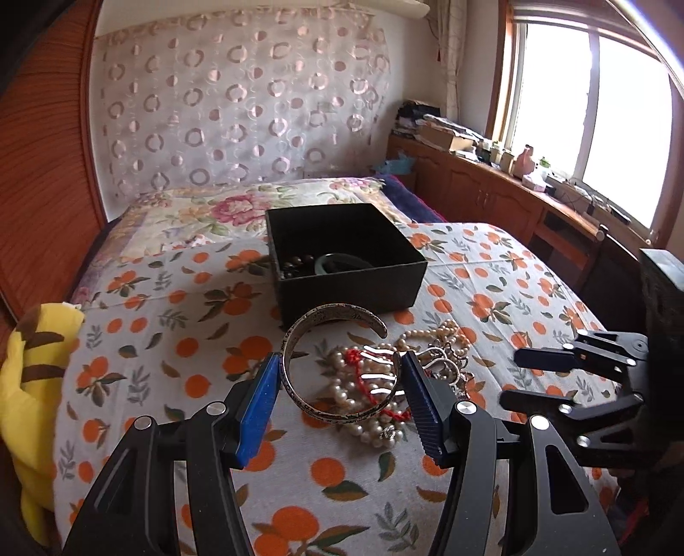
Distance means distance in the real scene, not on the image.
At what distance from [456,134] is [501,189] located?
52.2 cm

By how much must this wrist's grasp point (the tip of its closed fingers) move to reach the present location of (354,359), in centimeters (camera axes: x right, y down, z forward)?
(0.9, 1.3, 5.1)

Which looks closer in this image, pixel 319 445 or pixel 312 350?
pixel 319 445

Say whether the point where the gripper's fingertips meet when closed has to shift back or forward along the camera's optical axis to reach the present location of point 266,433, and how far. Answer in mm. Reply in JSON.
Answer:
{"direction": "forward", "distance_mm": 22}

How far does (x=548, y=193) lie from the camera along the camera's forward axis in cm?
113.4

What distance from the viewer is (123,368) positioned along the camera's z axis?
0.537 feet

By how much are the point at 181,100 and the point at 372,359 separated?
6.838 feet

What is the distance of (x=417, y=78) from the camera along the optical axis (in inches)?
66.26

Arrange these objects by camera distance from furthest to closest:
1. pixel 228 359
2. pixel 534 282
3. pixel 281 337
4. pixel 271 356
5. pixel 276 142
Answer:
pixel 276 142, pixel 534 282, pixel 281 337, pixel 228 359, pixel 271 356

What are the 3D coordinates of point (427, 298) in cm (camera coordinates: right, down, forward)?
(9.1, 0.8, 27.0)

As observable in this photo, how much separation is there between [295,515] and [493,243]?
455 mm

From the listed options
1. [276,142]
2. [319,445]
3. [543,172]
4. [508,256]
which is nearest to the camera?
[319,445]

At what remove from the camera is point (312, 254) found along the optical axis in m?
0.31

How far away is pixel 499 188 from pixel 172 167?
221.6 centimetres

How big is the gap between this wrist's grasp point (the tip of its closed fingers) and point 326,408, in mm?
63

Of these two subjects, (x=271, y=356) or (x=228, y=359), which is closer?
(x=271, y=356)

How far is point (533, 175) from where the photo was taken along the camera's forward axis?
109.4 centimetres

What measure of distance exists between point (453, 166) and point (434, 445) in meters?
1.81

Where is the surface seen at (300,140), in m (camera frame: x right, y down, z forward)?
(-0.321, -1.176, 1.805)

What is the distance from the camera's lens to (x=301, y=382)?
18.6cm

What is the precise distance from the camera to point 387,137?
2.00 m

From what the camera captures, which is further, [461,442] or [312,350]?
[312,350]

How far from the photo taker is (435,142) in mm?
1594

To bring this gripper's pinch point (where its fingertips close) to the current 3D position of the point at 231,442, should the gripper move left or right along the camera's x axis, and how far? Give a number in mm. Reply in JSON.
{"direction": "left", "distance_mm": 32}

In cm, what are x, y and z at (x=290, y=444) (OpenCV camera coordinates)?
(-3.3, 9.9, 14.8)

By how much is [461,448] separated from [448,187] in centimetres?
183.0

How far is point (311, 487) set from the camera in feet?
0.42
